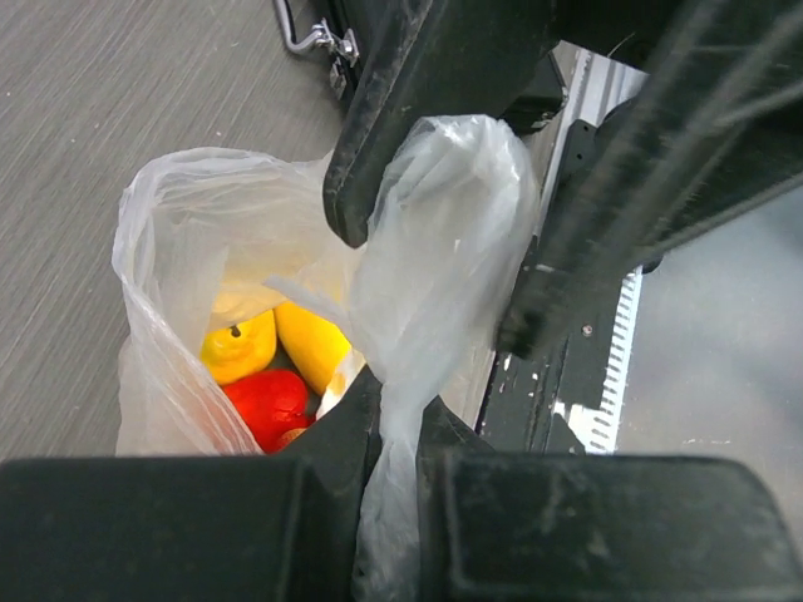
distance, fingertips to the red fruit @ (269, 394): 9.5 inches.
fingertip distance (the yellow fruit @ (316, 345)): 9.2 inches.
